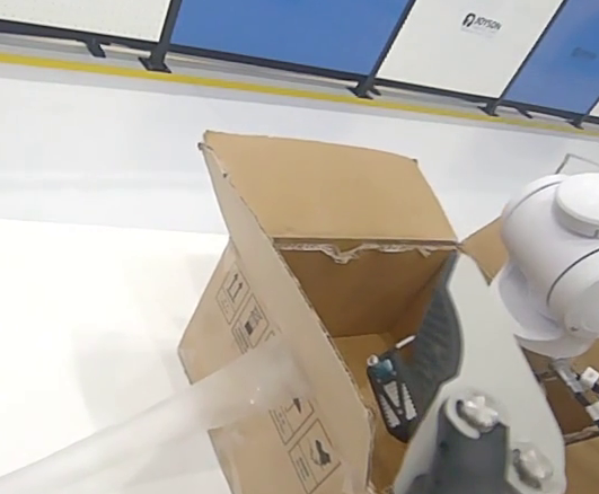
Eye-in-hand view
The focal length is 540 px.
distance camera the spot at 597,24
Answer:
4181 mm.
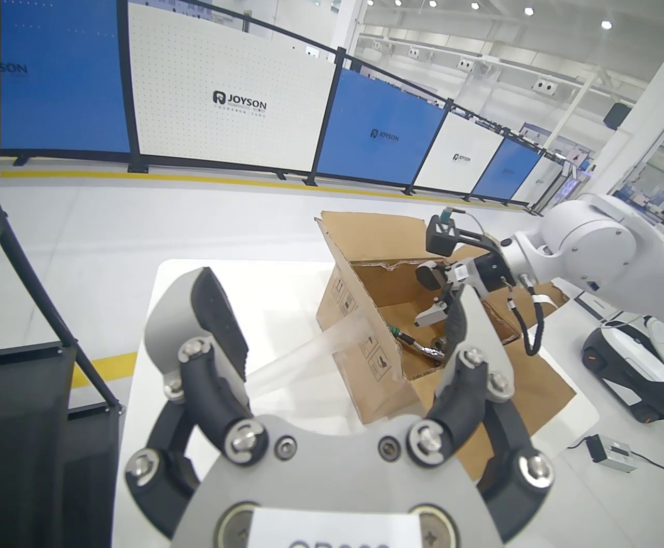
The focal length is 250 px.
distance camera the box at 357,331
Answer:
362 mm.
